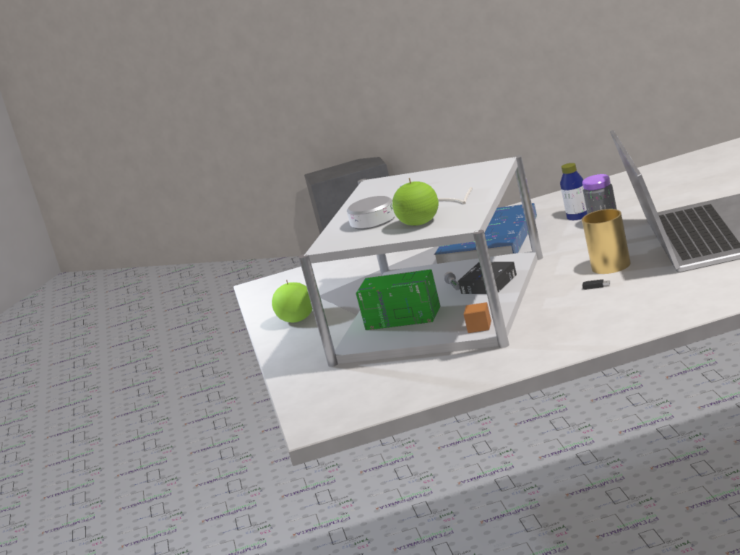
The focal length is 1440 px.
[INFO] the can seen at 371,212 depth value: 2.6 metres.
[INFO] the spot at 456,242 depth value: 2.5 metres.
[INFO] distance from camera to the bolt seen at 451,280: 2.8 metres.
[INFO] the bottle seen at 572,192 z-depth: 3.0 metres.
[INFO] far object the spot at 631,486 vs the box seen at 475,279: The spot at 631,486.
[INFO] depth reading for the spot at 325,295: 3.0 metres.
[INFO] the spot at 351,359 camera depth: 2.6 metres.
